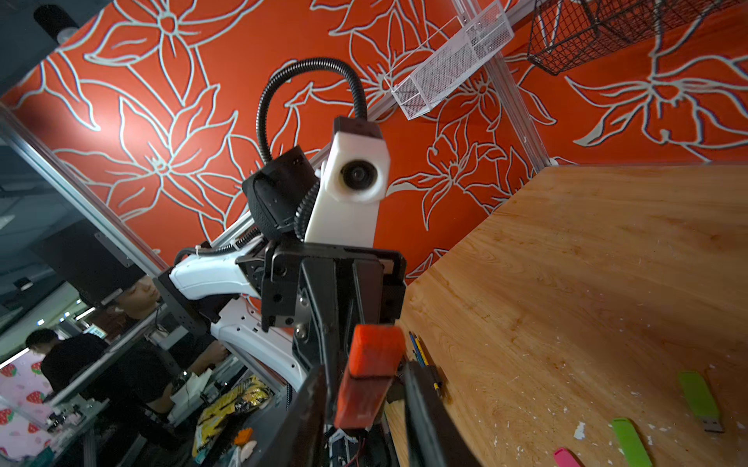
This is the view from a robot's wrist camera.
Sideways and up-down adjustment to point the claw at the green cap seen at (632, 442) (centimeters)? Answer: You'd go 27.2 cm to the right and 21.6 cm down.
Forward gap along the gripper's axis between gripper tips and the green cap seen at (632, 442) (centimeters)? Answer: 8.8 cm or so.
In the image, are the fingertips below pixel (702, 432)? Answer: No.
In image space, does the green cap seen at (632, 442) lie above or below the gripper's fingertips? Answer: The green cap seen at (632, 442) appears below the gripper's fingertips in the image.
